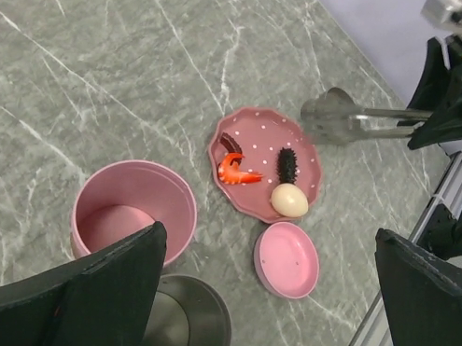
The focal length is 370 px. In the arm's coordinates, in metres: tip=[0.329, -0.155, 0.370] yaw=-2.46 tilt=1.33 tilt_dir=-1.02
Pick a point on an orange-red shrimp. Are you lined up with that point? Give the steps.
Orange-red shrimp: at (231, 174)
Where the gripper would land if lowered straight down: (139, 310)
Error right in the image ≈ 0.092 m
Error up in the image ≈ 0.192 m
Image right, in the arm's axes = (cos(yaw), sin(yaw)) = (cos(-2.46), sin(-2.46)) = (-0.777, -0.630)
Image up, in the arm's axes = (-sin(yaw), cos(yaw)) = (0.630, -0.777)
Move = error right × image right + error up × image up = 0.092 × (-0.777, -0.630) + 0.192 × (0.630, -0.777) = (0.049, -0.207) m
New position = tip + move = (0.329, -0.155) + (0.049, -0.207) = (0.378, -0.362) m
Distance to move = √(0.049² + (-0.207)²) = 0.213 m
Lined up (within 0.02 m)? 0.213 ≥ 0.02, so no
